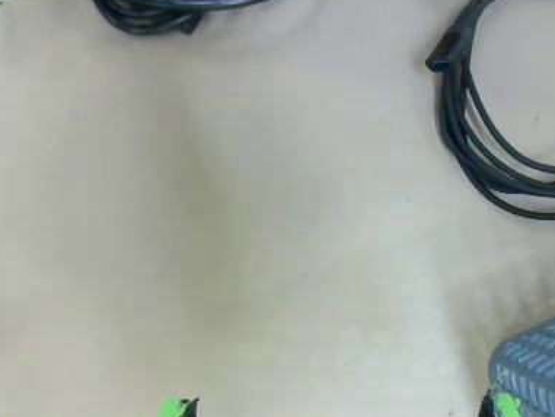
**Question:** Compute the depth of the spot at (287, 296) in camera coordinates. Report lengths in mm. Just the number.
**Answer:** 291

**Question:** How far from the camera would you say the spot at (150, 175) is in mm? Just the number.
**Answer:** 297

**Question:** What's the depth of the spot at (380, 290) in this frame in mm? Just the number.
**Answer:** 291

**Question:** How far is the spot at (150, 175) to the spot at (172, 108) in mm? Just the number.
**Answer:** 40

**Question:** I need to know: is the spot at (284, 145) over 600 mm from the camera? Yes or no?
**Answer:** no

